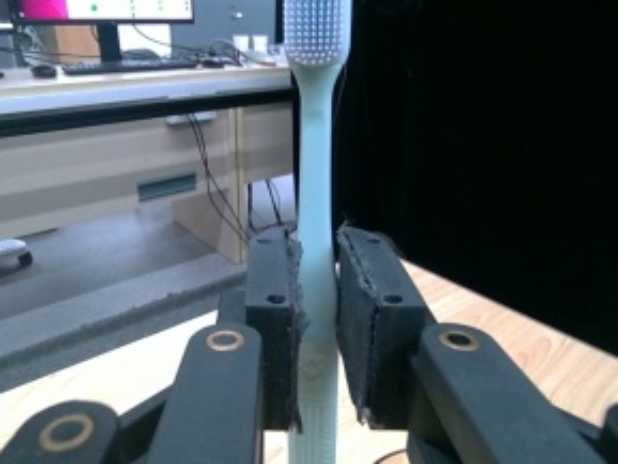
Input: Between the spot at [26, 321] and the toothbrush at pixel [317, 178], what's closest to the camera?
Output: The toothbrush at pixel [317, 178] is nearer the lens.
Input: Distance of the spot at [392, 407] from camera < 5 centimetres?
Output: No.
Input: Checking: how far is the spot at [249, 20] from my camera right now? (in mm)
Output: It's 3267 millimetres away.
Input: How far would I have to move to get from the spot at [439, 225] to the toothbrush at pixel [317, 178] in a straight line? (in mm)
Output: My estimate is 1407 millimetres.
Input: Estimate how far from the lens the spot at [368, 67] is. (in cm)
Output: Close to 153.3 centimetres.
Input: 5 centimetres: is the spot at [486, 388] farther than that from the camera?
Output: Yes.
